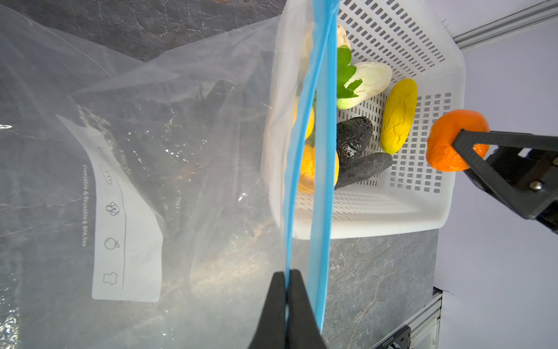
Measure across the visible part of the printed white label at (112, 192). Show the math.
Real size ≈ 14.9 cm
Edges: (101, 133), (133, 300)
Size in pixels = sqrt((133 - 101)^2 + (300 - 133)^2) = 170 px
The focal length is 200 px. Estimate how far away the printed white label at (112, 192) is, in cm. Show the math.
Depth = focal length * real size / size in pixels = 200 * 14.9 / 170 = 17.5 cm
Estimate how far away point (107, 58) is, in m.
0.168
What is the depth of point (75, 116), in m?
0.160
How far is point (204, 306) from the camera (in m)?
0.225
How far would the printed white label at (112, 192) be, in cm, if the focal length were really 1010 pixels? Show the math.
Depth = focal length * real size / size in pixels = 1010 * 14.9 / 170 = 88.5 cm
